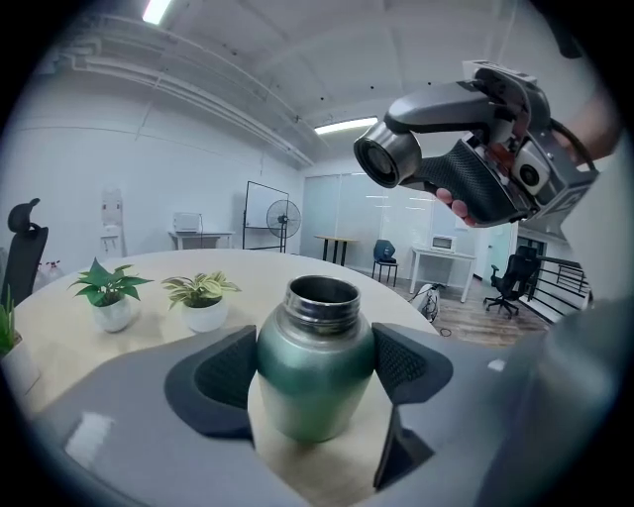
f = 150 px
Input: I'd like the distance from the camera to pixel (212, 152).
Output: It's about 196.6 cm away.
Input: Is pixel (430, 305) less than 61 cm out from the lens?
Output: No.
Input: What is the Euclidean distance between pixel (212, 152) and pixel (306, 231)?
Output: That's roughly 285.5 cm.
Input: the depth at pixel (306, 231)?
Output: Depth: 411.9 cm.
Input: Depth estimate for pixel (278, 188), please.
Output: It's about 350.8 cm away.
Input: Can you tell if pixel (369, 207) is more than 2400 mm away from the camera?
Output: Yes.
